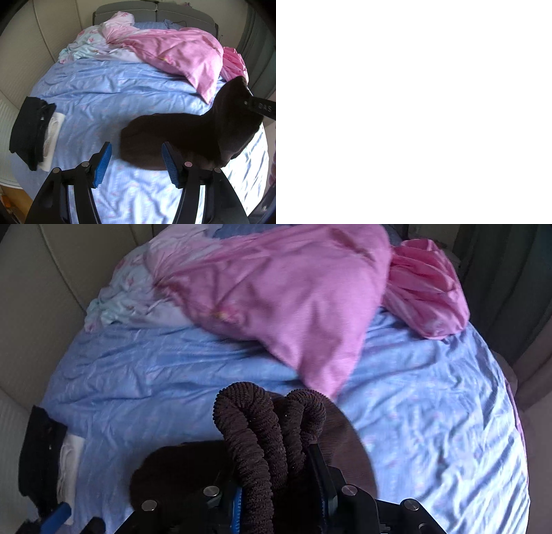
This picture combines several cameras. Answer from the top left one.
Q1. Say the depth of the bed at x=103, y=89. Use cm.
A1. about 39.1 cm

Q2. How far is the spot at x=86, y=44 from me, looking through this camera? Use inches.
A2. about 23.1 in

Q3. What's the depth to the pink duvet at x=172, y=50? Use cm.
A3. about 35.7 cm

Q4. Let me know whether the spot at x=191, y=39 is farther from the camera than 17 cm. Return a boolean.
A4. true

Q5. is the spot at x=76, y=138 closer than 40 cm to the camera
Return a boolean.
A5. true

